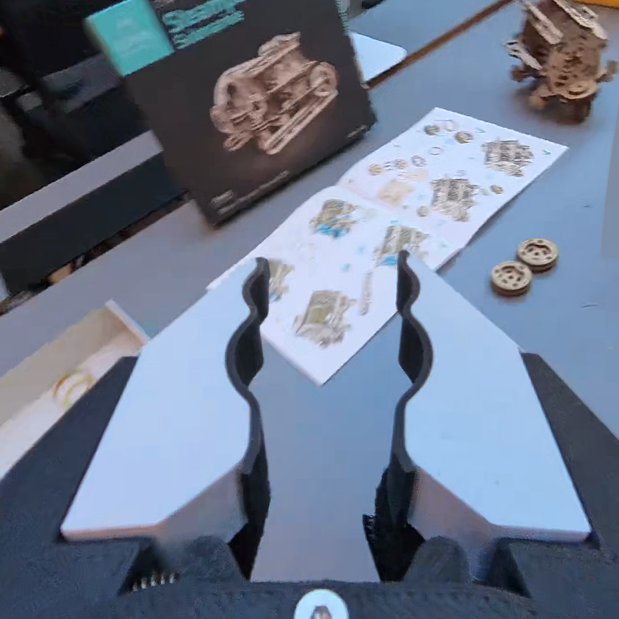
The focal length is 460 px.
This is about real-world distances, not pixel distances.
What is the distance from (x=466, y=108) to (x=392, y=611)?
0.495m

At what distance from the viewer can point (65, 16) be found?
1.045m

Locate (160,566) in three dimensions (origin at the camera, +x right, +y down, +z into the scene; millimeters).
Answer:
(-21, 36, 68)

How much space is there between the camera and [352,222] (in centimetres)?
37.9

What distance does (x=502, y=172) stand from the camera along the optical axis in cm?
38.1

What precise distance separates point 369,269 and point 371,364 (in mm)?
81

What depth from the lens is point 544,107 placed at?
0.426 metres

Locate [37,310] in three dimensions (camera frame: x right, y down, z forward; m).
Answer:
(-0.232, -0.001, 0.411)

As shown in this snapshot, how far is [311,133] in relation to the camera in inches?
16.63

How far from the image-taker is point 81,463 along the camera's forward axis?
0.246 feet

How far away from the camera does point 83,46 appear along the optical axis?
3.659 ft

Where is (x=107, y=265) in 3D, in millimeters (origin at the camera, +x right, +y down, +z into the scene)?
(-181, -43, 430)

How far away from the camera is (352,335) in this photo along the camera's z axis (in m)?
0.318

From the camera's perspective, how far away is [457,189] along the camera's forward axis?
376 mm
